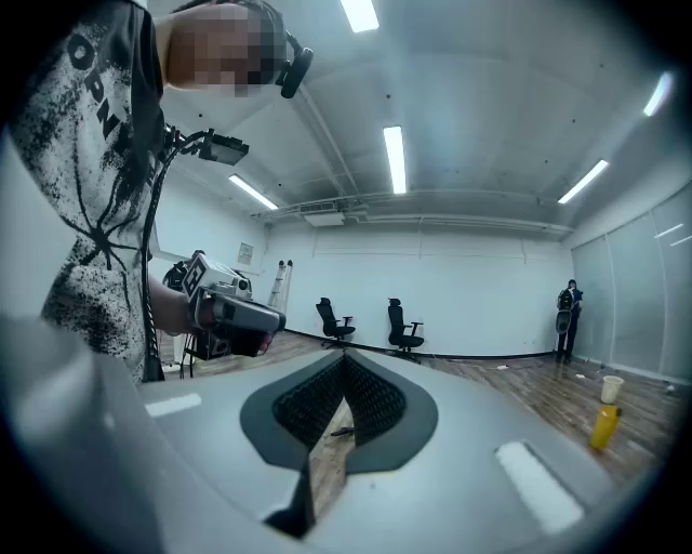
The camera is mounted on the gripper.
sensor-to-surface at (238,173) distance:
311 centimeters
sensor-to-surface at (484,209) distance:
271 centimeters
the surface at (491,235) ↔ the surface at (458,304) distance:
172 centimeters
range the surface at (238,173) to the surface at (248,225):
169 centimeters
viewer distance to the surface at (491,235):
290 centimeters
